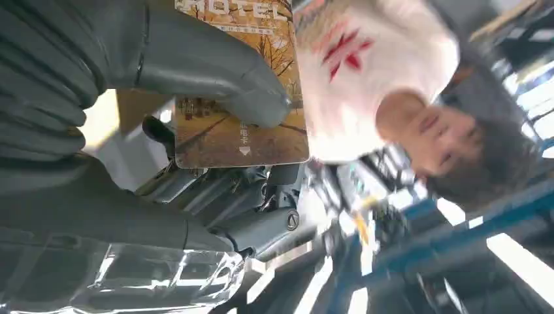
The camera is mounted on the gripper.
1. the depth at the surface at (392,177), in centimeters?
Around 194.1 centimeters
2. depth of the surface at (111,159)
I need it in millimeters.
Around 1443 millimeters
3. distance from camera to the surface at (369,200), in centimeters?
Around 194.9 centimeters
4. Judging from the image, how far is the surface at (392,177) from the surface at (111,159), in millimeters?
Around 1726 millimeters
